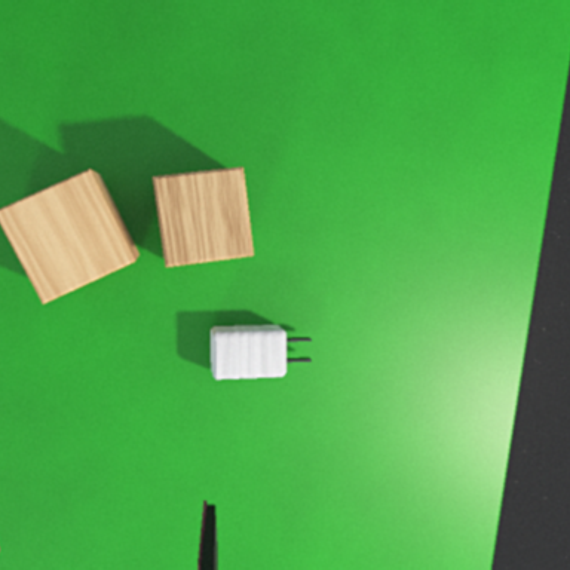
Question: Estimate the camera's range to the cube near column 204, row 215. Report lengths in millimetres. Format: JSON
Answer: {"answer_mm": 317}

Question: Is the gap between the fingertips and the spot at column 377, row 89 smaller than 600 mm? Format: JSON
Answer: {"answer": true}

Question: The spot at column 14, row 91 vs. the plug — which is nearer the gripper? Format: JSON
Answer: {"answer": "plug"}

Question: Tell me how far the end effector's fingertips are from the block near column 67, row 235. Report lengths in millimetres. Format: JSON
Answer: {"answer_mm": 194}

